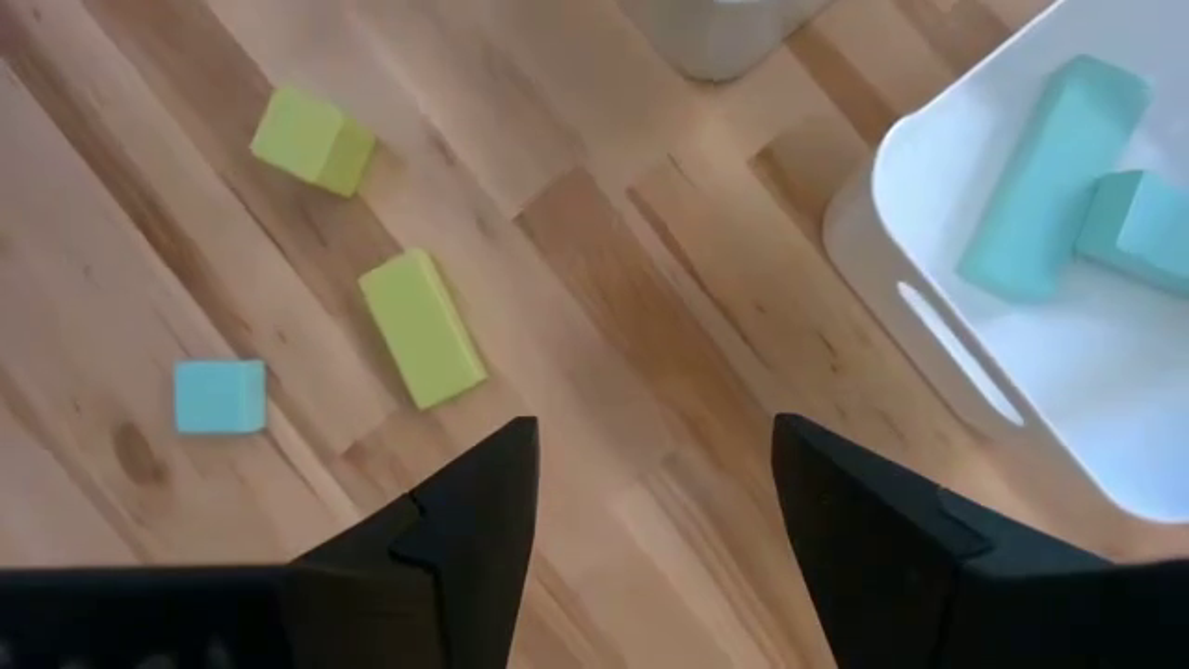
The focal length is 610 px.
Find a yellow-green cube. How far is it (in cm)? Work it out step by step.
Position in the image: (311, 142)
Endpoints: (298, 178), (331, 105)
Size in pixels = sqrt((331 - 298)^2 + (178 - 105)^2) = 80 px
Real size ≈ 3.1 cm
Distance = focal length * real size / size in pixels = 610 * 3.1 / 80 = 23.6 cm
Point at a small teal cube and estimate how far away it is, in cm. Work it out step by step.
Position in the image: (220, 398)
Endpoints: (175, 397), (264, 397)
Size in pixels = 264 - 175 = 89 px
Real size ≈ 3.6 cm
Distance = focal length * real size / size in pixels = 610 * 3.6 / 89 = 24.7 cm
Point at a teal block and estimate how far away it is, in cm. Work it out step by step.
Position in the image: (1097, 95)
Endpoints: (998, 294), (1111, 66)
Size in pixels = sqrt((1111 - 998)^2 + (294 - 66)^2) = 254 px
Real size ≈ 9.5 cm
Distance = focal length * real size / size in pixels = 610 * 9.5 / 254 = 22.8 cm
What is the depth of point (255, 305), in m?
0.27
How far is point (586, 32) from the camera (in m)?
0.26
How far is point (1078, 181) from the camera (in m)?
0.23
